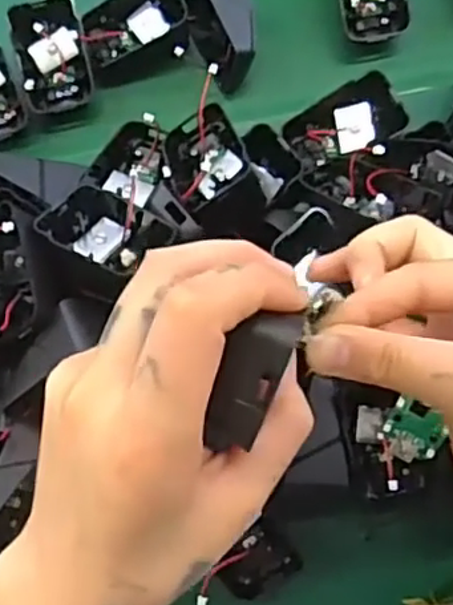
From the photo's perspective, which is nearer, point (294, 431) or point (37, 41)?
point (294, 431)

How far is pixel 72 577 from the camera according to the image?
23.1 cm

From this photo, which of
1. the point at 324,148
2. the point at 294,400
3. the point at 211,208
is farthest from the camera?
the point at 324,148

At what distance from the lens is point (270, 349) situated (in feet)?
0.68

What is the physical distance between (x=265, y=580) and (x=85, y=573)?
7.44 inches

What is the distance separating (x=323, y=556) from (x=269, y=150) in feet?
0.74

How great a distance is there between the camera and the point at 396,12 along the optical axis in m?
0.47

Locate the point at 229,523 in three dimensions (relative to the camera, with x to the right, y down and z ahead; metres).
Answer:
(0.001, 0.070, 0.235)

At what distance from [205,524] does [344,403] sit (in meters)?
0.17

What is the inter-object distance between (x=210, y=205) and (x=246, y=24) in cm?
13.6

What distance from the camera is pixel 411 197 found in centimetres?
40.0

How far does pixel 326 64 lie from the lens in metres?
0.49

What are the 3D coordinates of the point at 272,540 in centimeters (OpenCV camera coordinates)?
(2.4, 12.6, 39.6)

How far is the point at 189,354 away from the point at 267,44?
0.36 metres

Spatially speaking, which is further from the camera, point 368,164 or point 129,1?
point 129,1

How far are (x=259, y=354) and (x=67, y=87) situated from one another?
320mm

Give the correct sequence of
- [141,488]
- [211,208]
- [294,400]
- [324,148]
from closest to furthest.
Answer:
[141,488], [294,400], [211,208], [324,148]

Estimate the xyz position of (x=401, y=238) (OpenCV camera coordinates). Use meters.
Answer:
(0.069, -0.025, 0.293)

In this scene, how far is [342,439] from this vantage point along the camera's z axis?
1.283 ft

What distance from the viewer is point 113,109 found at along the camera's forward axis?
48.0 cm

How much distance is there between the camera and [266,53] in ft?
1.65

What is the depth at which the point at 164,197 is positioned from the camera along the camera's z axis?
0.39 m

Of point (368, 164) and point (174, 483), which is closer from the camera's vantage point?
point (174, 483)
